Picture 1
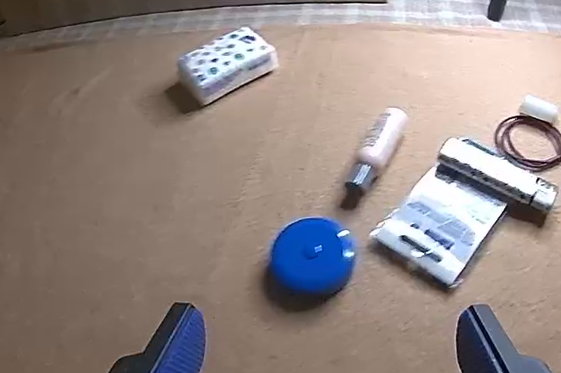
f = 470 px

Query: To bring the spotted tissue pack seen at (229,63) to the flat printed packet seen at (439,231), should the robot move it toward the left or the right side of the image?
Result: right
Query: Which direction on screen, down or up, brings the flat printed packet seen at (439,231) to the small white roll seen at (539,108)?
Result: up
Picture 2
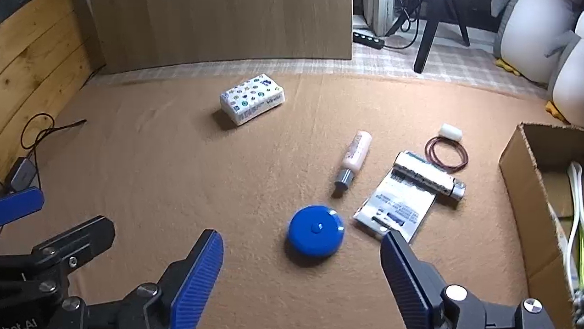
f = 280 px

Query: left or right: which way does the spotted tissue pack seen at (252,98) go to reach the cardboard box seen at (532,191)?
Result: right
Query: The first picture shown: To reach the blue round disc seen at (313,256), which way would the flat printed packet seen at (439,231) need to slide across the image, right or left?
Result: left
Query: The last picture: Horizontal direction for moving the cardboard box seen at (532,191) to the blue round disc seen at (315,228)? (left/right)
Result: left
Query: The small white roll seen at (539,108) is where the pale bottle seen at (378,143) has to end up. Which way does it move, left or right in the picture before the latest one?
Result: right
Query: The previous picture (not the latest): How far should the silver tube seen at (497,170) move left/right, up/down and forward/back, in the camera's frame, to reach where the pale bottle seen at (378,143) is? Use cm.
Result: left 8 centimeters, then up 2 centimeters, then forward 2 centimeters
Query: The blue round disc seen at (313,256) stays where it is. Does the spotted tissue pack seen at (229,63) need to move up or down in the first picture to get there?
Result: down
